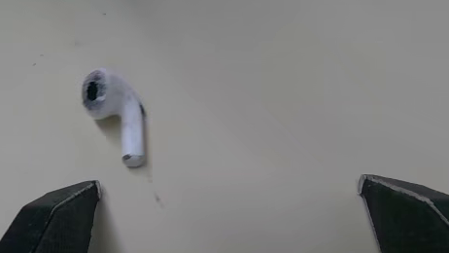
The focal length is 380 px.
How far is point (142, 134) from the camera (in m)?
0.11
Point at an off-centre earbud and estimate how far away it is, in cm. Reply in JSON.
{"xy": [114, 108], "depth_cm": 11.0}
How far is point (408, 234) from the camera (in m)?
0.08
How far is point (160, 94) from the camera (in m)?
0.12
